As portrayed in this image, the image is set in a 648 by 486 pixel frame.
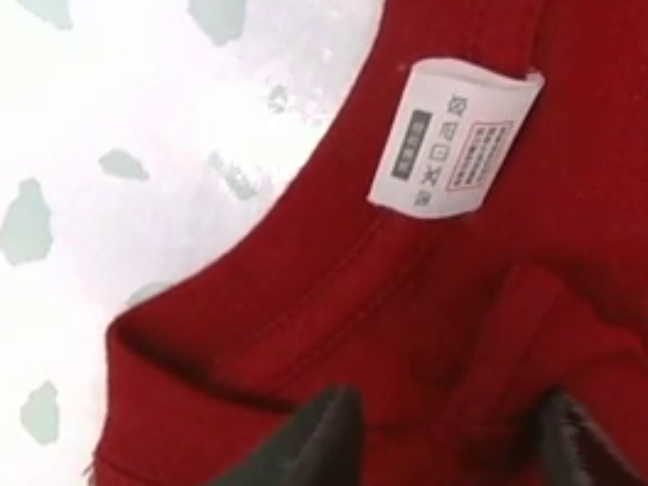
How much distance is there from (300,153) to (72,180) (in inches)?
1.65

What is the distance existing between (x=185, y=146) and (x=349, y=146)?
31mm

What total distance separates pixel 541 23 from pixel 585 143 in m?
0.02

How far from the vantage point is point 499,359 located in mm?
157

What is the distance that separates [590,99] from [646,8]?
1.6cm

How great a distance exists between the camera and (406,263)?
159mm

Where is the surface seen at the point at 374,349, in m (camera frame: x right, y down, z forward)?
(0.009, 0.018, 0.166)

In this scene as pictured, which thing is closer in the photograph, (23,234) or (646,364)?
(646,364)

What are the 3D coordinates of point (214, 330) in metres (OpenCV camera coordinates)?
(-0.018, 0.015, 0.173)

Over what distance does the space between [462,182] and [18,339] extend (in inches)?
3.69

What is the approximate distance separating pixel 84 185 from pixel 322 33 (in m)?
0.05

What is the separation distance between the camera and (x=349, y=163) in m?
0.16

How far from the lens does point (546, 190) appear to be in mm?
151

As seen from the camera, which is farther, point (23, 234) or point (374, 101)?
point (23, 234)

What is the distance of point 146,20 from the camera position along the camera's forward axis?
16.5cm

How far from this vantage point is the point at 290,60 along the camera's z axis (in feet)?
0.53

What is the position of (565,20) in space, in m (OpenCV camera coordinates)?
(0.036, -0.033, 0.139)

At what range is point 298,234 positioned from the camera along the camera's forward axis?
0.16 m

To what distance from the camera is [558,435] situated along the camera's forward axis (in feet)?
0.41

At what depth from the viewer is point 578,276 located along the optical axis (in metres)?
0.15
